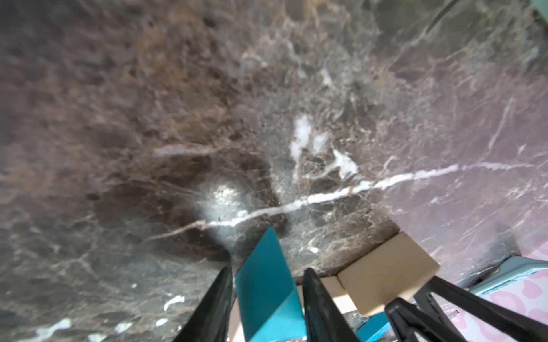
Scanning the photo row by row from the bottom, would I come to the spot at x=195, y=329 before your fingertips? yes
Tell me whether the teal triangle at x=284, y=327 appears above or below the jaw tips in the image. below
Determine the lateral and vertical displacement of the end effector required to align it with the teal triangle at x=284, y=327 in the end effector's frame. 7 mm to the right, 4 mm down
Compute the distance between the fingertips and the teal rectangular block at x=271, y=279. 13 mm
